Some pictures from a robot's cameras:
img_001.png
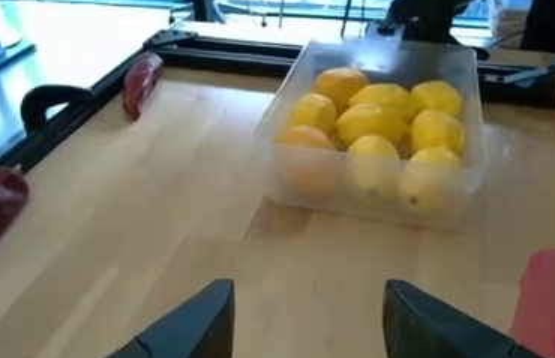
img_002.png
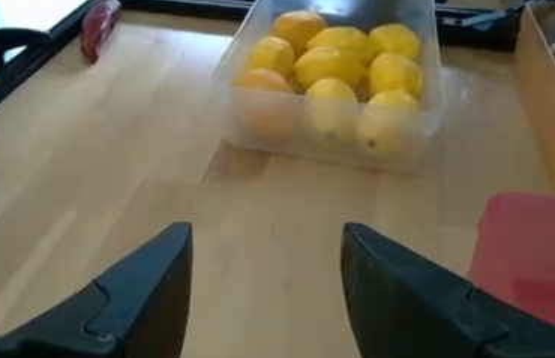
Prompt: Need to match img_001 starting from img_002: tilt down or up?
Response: Up

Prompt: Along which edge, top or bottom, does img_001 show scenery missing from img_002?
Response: Top

